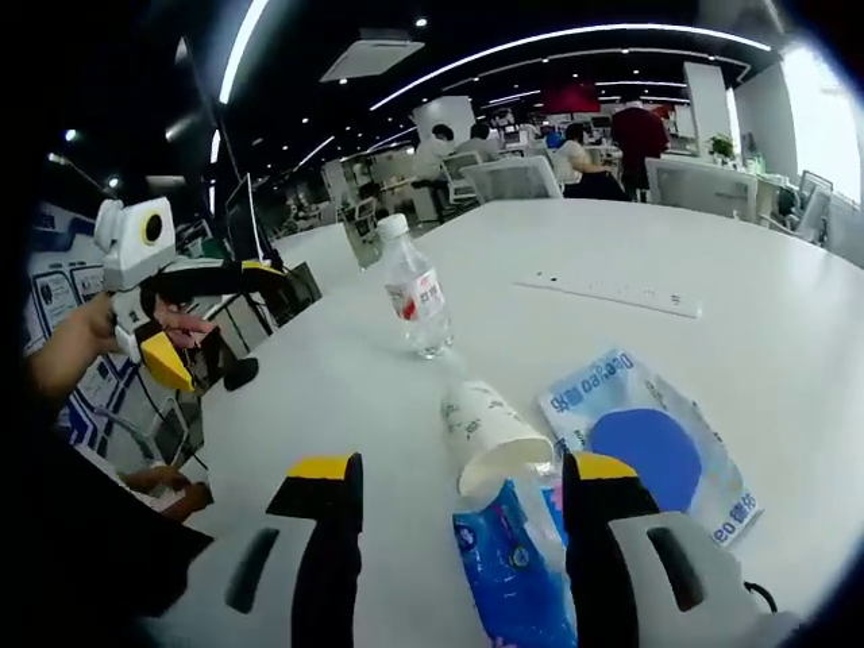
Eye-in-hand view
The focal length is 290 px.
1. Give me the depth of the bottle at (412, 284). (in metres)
0.306
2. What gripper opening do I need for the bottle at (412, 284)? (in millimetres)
57
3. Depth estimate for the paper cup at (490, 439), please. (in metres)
0.176
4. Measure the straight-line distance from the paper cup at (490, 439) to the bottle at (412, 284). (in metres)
0.191
